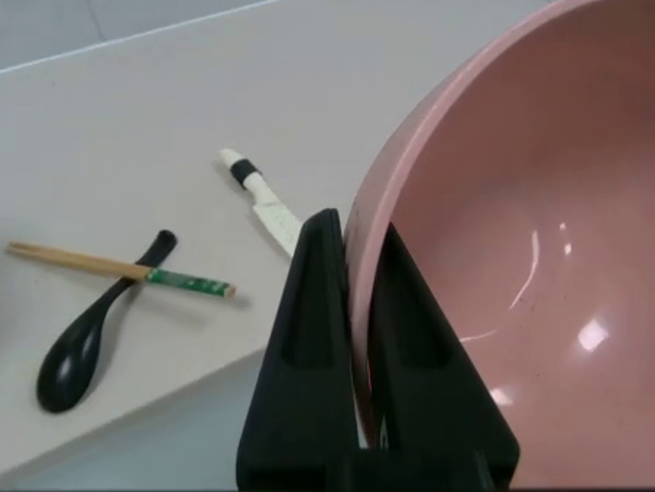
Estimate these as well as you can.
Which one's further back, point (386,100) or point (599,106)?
Point (386,100)
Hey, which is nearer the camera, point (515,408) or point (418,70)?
Point (515,408)
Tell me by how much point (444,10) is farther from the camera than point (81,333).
46.2cm
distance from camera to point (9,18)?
63.8cm
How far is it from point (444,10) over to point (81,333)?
73.7cm
